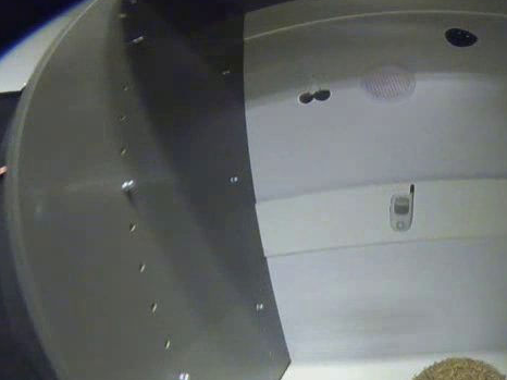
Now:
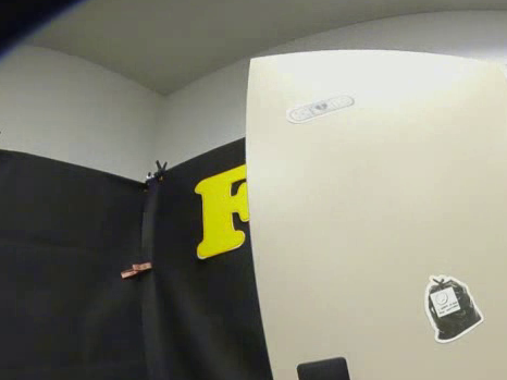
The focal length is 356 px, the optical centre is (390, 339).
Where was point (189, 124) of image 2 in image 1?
out of view
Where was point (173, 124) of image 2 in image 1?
out of view
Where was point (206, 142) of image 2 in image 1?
out of view
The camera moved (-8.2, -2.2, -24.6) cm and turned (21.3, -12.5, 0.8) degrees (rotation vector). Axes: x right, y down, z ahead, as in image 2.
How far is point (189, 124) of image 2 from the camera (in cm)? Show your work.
Same point in image 1: out of view, so can't triangulate
Estimated depth ≈ 84.6 cm
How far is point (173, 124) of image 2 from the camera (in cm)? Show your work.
Same point in image 1: out of view, so can't triangulate
Estimated depth ≈ 86.7 cm
